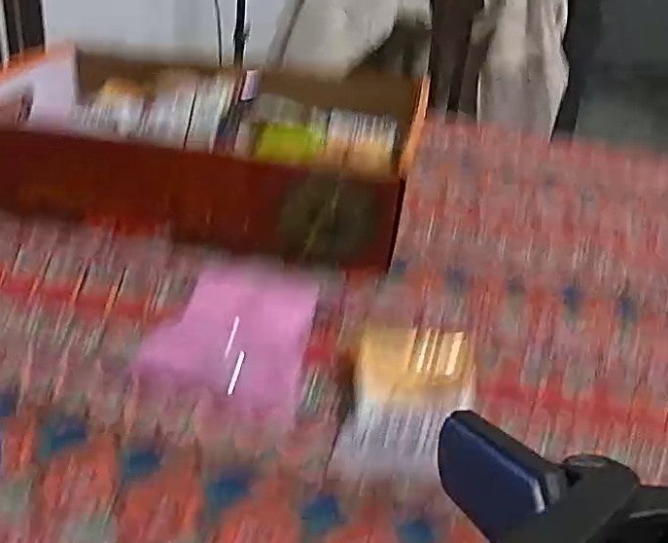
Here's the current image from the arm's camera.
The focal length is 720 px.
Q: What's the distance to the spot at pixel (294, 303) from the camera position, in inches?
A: 13.5 inches
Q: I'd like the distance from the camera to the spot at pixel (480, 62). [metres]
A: 1.271 metres
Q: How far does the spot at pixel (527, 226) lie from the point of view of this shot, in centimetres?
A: 50.4 centimetres
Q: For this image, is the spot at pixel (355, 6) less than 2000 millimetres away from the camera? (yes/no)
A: yes
